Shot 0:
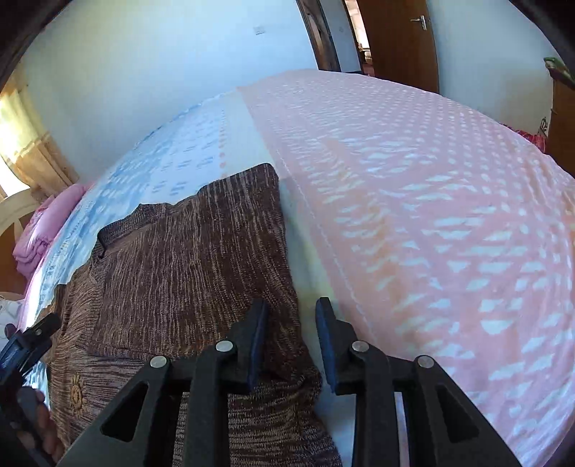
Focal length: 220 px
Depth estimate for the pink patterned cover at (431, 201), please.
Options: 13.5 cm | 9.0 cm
13.5 cm
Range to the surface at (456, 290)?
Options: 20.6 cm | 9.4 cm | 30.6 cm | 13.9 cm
9.4 cm
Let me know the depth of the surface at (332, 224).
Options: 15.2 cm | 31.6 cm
15.2 cm
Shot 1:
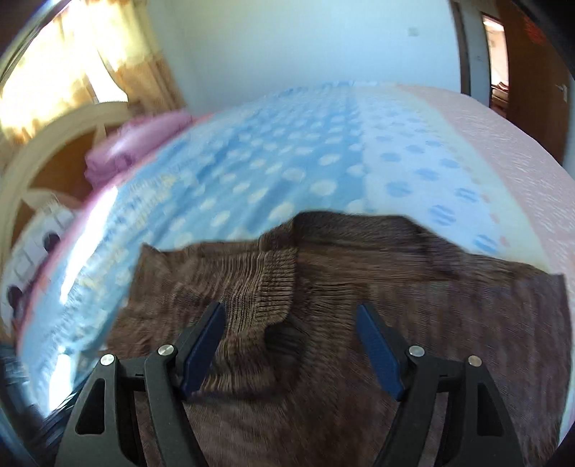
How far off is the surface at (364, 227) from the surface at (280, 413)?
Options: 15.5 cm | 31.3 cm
15.5 cm
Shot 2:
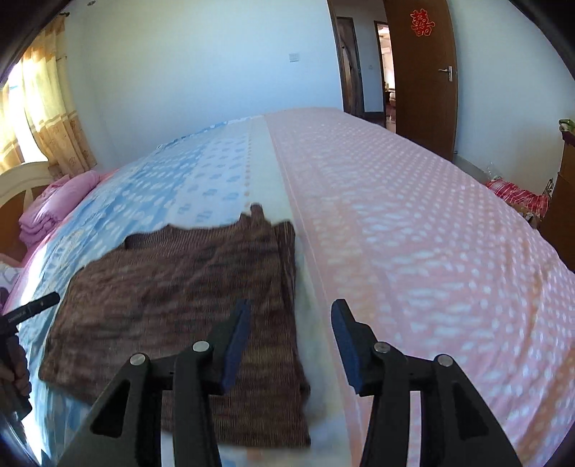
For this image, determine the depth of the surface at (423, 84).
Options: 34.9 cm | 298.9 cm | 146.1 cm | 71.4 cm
146.1 cm
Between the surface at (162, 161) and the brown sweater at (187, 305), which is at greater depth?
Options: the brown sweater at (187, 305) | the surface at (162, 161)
the surface at (162, 161)
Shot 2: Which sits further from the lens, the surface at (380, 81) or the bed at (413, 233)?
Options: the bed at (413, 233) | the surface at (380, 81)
the surface at (380, 81)
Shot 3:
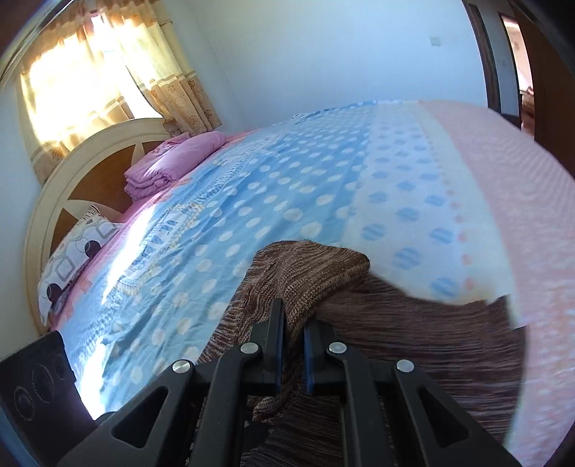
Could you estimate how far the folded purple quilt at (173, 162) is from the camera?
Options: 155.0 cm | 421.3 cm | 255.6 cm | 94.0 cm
94.0 cm
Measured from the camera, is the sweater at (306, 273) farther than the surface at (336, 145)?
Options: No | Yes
No
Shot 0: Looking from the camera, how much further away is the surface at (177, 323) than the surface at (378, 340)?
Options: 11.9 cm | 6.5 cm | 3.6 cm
3.6 cm
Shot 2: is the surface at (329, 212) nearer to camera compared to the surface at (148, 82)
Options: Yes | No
Yes
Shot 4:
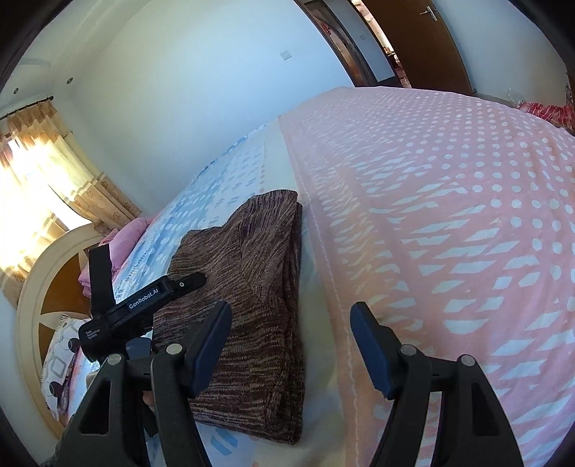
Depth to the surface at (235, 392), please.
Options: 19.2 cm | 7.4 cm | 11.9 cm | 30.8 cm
11.9 cm
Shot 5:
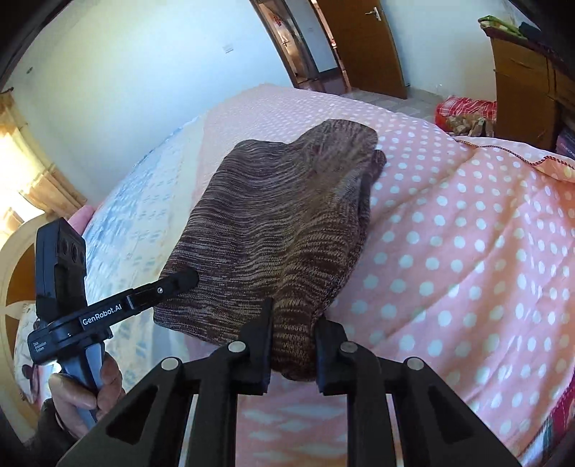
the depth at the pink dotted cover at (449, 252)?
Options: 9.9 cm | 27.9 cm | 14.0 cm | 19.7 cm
14.0 cm
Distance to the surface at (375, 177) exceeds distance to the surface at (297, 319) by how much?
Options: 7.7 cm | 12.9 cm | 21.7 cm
12.9 cm
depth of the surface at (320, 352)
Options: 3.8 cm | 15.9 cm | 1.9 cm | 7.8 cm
7.8 cm
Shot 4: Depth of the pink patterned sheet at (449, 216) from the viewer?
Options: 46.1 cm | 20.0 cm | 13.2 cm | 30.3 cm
13.2 cm
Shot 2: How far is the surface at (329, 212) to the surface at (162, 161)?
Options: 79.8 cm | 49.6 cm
79.8 cm
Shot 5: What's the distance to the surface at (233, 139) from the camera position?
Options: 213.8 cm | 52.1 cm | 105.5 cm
52.1 cm
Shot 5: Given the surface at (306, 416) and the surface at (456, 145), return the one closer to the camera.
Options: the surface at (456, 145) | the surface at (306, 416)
the surface at (306, 416)
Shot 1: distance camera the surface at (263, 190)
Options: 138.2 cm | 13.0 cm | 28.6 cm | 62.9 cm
28.6 cm
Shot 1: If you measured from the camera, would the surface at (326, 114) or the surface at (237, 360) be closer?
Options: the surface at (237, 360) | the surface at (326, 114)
the surface at (237, 360)
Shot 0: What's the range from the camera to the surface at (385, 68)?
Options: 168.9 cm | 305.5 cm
168.9 cm
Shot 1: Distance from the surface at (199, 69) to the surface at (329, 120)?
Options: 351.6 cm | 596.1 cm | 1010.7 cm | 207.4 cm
207.4 cm
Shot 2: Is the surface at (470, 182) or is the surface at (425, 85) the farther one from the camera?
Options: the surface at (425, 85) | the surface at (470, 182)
the surface at (425, 85)
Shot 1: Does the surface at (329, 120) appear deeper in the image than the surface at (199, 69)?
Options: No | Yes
No
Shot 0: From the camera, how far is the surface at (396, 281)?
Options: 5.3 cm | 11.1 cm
11.1 cm
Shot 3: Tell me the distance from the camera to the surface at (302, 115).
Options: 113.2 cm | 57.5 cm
113.2 cm
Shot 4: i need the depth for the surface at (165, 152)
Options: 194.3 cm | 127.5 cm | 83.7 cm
194.3 cm
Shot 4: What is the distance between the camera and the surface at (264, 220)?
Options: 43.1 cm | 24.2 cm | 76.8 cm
24.2 cm
